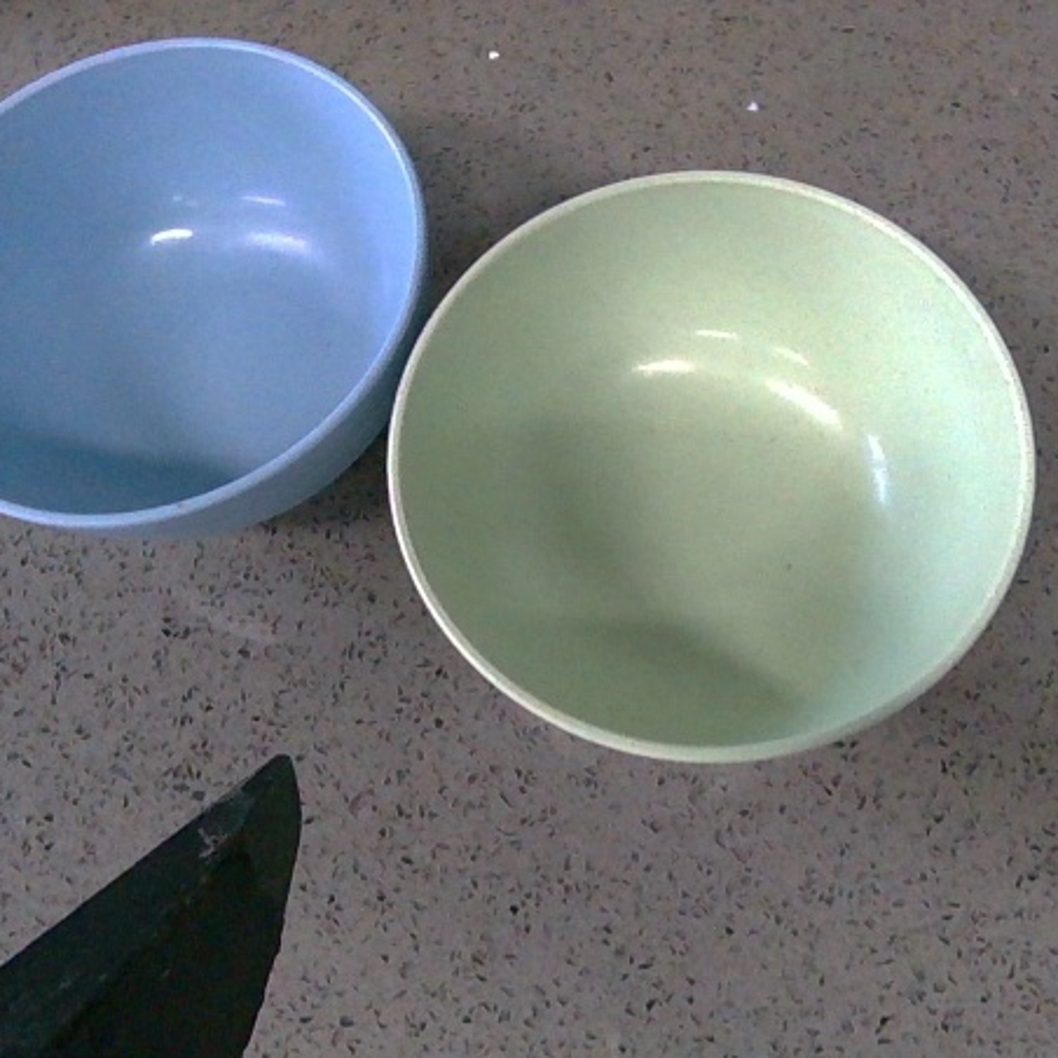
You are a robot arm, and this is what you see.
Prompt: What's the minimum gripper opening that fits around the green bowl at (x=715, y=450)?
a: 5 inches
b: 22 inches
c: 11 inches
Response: a

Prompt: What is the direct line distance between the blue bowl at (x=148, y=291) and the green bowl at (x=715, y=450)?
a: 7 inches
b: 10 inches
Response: a

